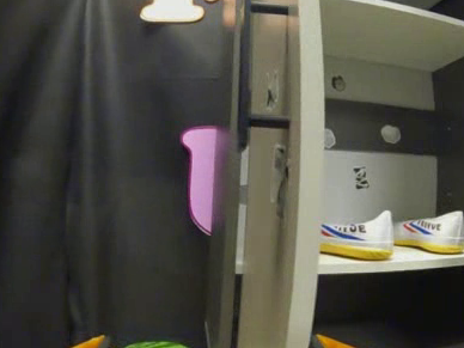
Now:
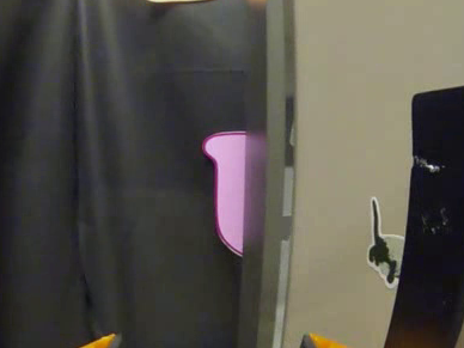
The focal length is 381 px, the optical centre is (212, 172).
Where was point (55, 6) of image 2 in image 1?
[68, 19]
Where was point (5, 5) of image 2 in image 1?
[32, 10]
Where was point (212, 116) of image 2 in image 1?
[190, 116]
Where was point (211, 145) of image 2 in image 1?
[187, 137]
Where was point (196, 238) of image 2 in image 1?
[171, 219]
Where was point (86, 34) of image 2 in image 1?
[91, 44]
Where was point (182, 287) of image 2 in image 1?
[155, 264]
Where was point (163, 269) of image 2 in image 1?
[139, 247]
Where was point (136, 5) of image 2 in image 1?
[133, 22]
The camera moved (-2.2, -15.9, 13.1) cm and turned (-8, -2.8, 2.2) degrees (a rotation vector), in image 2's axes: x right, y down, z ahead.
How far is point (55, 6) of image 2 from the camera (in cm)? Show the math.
Same point in image 1: (68, 19)
Lens distortion: too large to triangulate
Depth ≈ 70.8 cm
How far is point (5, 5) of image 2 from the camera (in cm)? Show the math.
Same point in image 1: (32, 10)
Lens distortion: too large to triangulate
Depth ≈ 53.7 cm
